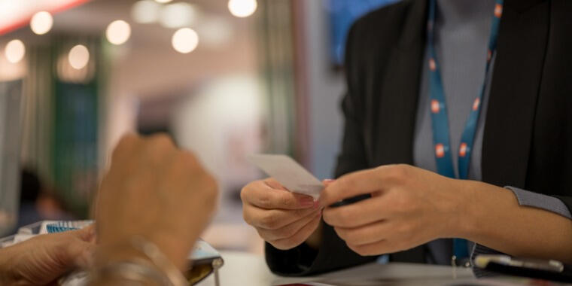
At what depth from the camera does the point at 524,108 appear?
3.79ft

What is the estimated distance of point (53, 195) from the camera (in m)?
6.41

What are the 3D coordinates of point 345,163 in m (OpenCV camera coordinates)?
(0.17, 0.06, 1.57)

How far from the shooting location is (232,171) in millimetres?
5809

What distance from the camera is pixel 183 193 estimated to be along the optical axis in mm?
570

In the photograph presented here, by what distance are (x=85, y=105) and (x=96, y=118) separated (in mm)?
238

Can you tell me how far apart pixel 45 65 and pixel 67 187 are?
65.2 inches

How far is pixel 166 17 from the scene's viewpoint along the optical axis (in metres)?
6.09

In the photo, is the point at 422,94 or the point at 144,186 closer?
the point at 144,186

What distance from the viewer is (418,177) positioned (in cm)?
73

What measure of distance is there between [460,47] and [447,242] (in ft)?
1.58

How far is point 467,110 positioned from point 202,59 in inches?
203

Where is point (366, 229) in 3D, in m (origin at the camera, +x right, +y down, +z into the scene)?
(0.10, 0.11, 0.72)

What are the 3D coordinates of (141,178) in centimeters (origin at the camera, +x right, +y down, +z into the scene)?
(-15, 4, 58)

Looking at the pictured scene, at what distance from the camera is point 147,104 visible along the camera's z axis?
6.94 m

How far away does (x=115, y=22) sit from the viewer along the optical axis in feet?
21.9

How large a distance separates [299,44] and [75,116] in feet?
13.6

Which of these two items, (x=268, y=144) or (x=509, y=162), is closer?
(x=509, y=162)

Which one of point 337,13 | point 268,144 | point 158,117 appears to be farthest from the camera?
point 158,117

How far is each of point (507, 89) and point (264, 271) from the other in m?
0.63

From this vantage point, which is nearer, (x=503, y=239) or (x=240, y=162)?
(x=503, y=239)

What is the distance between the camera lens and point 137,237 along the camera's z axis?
54 cm

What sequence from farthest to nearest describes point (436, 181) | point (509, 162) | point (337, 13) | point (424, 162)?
point (337, 13) → point (424, 162) → point (509, 162) → point (436, 181)
